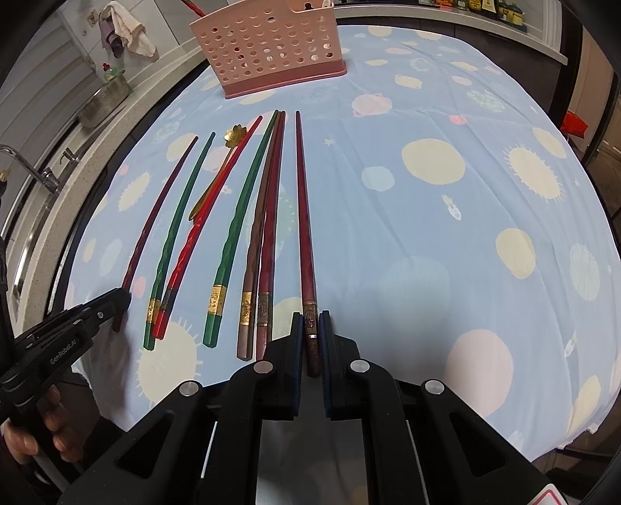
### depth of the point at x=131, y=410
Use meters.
Maybe 0.120m.

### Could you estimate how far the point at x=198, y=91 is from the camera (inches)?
Close to 13.3in.

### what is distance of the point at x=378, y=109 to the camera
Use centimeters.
Estimated at 19.3cm.

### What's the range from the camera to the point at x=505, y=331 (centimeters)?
The camera is 9.7cm from the point at x=505, y=331.

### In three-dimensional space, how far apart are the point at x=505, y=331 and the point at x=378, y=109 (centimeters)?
~21.2cm

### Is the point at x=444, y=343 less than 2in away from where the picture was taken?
No.

